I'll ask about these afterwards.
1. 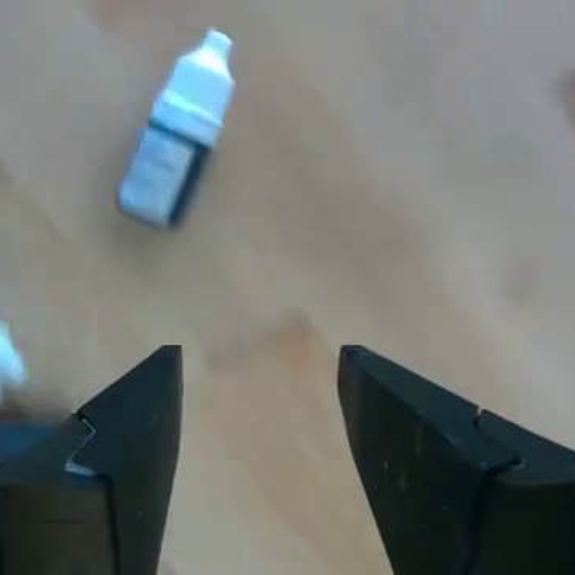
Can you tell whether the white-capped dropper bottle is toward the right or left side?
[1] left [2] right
1
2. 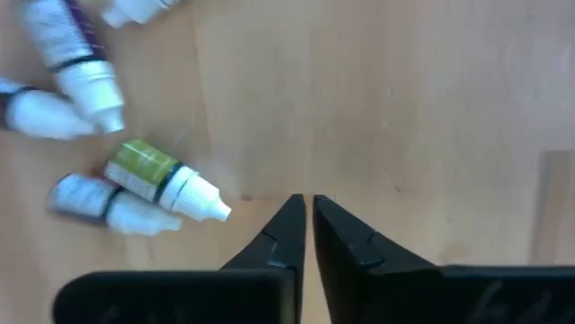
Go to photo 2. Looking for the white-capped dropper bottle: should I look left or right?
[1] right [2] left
2
